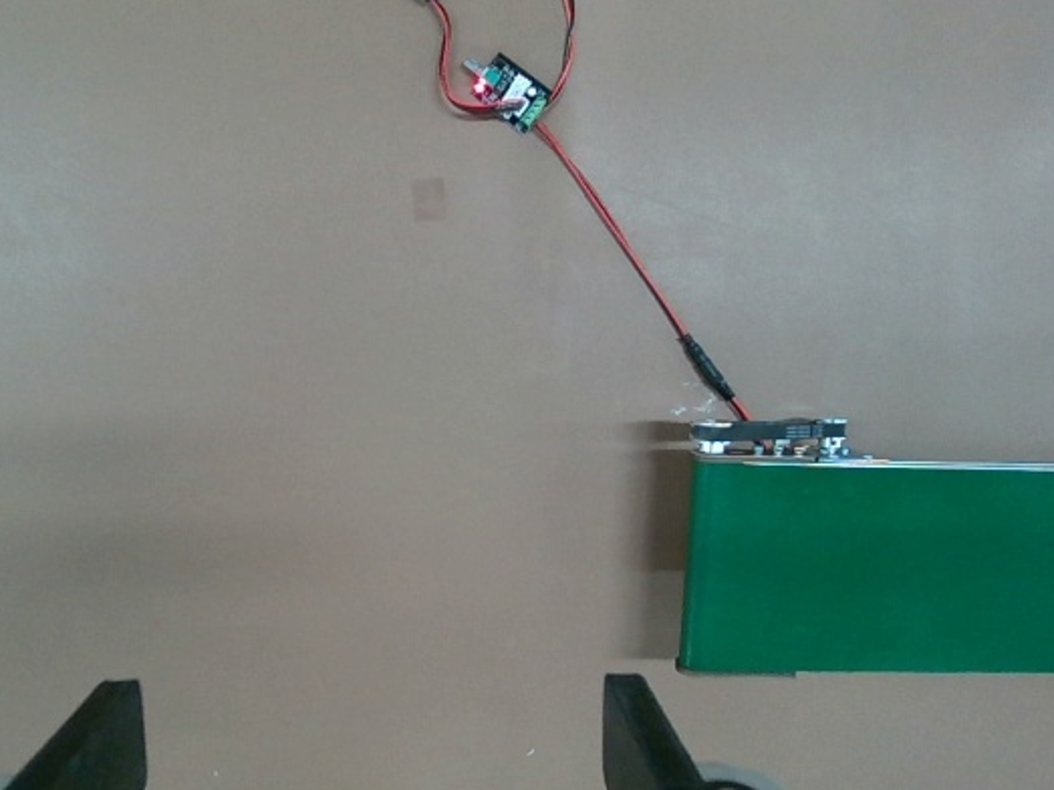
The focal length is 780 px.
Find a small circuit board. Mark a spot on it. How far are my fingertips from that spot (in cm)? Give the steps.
Where the fingertips would meet: pixel (378, 695), depth ≈ 16.4 cm
Small circuit board: pixel (498, 79), depth ≈ 55.4 cm
Forward = object depth - fingertip depth = 55.4 - 16.4 = 39.0 cm
Right of the fingertips ≈ 6.1 cm
Down from the fingertips ≈ -29.0 cm
Straight-line distance = √(forward² + right² + down²) = √(39.0² + 6.1² + (-29.0)²) = 49.0 cm
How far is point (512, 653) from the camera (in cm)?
61.2
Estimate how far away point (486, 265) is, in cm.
57.6
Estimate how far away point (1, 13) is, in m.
0.54
